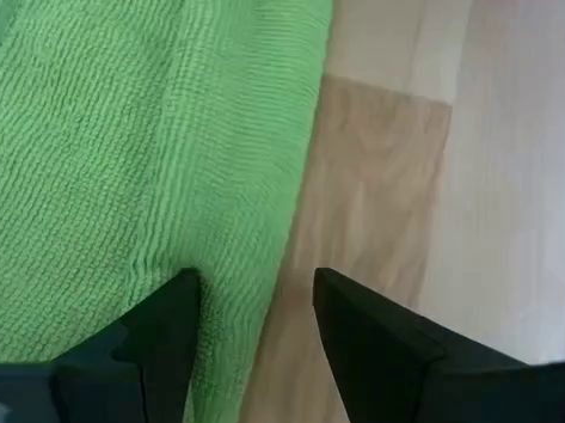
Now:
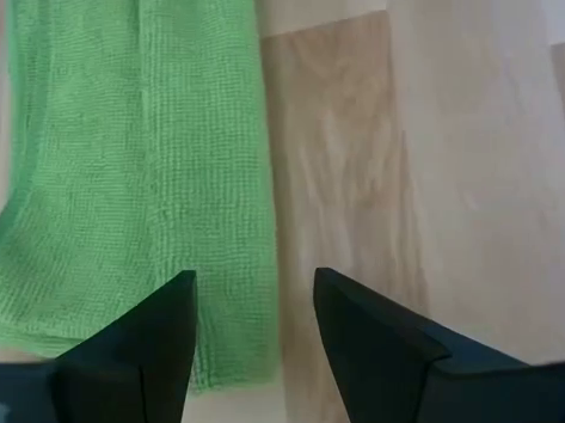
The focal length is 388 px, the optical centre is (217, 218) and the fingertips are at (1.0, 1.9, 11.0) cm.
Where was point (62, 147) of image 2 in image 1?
[20, 93]
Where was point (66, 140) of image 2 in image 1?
[29, 85]
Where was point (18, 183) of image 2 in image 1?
out of view
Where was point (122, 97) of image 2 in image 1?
[132, 64]
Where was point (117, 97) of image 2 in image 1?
[125, 61]
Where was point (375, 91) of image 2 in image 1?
[415, 187]
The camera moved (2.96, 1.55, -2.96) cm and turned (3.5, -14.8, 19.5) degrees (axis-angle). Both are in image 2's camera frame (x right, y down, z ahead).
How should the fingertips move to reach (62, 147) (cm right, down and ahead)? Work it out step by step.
In image 1: (20, 93)
Lens distortion: small
With the camera's turn undone = (20, 93) rotated by (-3.5, 14.8, -19.5) degrees = (111, 178)
Shift in x = 111 − 62 = 49 px
Pixels from centre = 111 − 217 = -106 px
Depth = (focal length × move right − pixels from centre × move ahead) ÷ shift = (388 × 2.96 − (-106) × (-2.96)) ÷ 49 = (1148.48 − 313.76) ÷ 49 = 834.72 ÷ 49 = 17.0 cm
Right of the camera = (x − centre x) × depth ÷ focal length = (62 − 217) × 17.0 ÷ 388 = -6.8 cm
Down from the camera = (y − centre y) × depth ÷ focal length = (147 − 218) × 17.0 ÷ 388 = -3.1 cm
Offset = (right, down, depth) − fingertips = (-6.8, -3.1, 17.0) − (1.0, 1.9, 11.0) = (-7.8, -5.0, 6.0) cm
If I closed now, would that point be between the fingertips? no
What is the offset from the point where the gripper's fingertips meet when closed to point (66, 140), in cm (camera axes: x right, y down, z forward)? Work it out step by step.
In image 1: (29, 85)
Lens distortion: small
With the camera's turn undone = (29, 85) rotated by (-3.5, 14.8, -19.5) degrees = (116, 168)
Shift in x = 116 − 66 = 50 px
Pixels from centre = 116 − 217 = -101 px
Depth = (focal length × move right − pixels from centre × move ahead) ÷ shift = (388 × 2.96 − (-101) × (-2.96)) ÷ 50 = (1148.48 − 298.96) ÷ 50 = 849.52 ÷ 50 = 17.0 cm
Right of the camera = (x − centre x) × depth ÷ focal length = (66 − 217) × 17.0 ÷ 388 = -6.6 cm
Down from the camera = (y − centre y) × depth ÷ focal length = (140 − 218) × 17.0 ÷ 388 = -3.4 cm
Offset = (right, down, depth) − fingertips = (-6.6, -3.4, 17.0) − (1.0, 1.9, 11.0) = (-7.6, -5.3, 6.0) cm
If I closed now, would that point be between the fingertips? no
